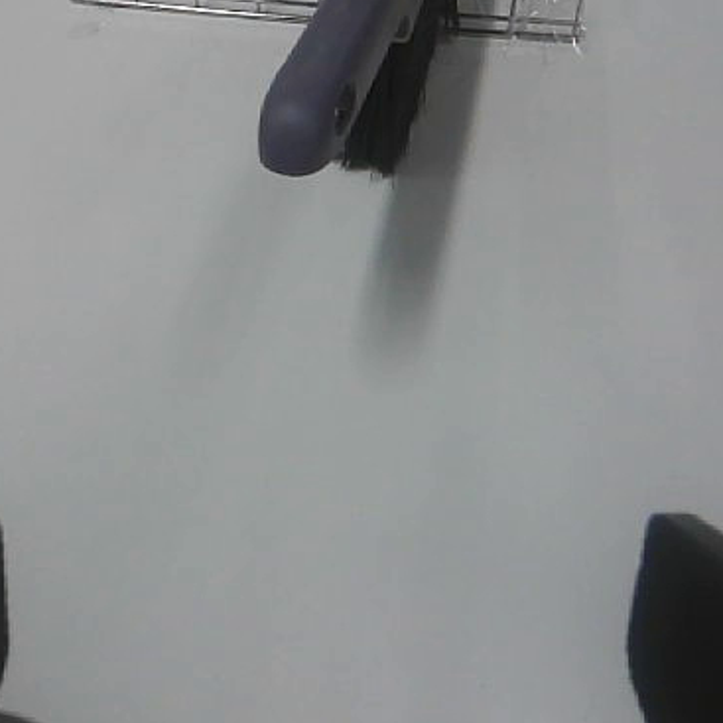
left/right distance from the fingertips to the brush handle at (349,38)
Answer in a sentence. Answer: With respect to the gripper tips, the lateral displacement of the brush handle at (349,38) is 1.6cm to the right.
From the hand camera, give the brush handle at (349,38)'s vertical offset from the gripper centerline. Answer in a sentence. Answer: To line the gripper up with the brush handle at (349,38) in its own frame, it must move 4.4cm up.
